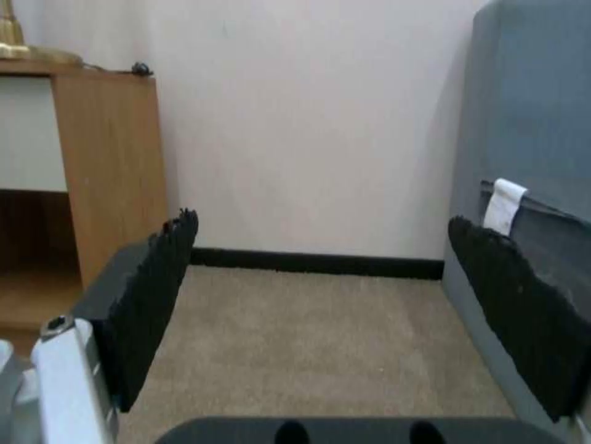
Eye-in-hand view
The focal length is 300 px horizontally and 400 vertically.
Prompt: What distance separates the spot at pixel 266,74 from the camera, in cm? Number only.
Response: 83.1

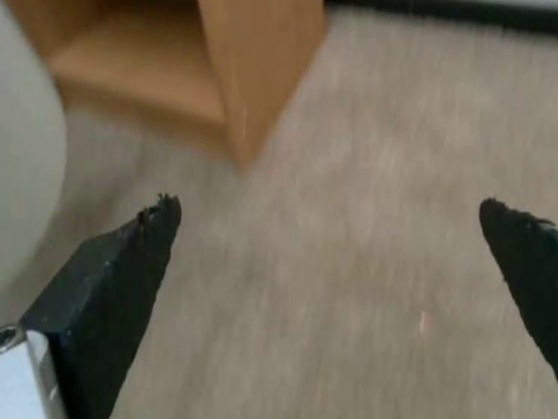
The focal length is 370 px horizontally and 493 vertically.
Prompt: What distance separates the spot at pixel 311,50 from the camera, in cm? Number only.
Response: 64.6

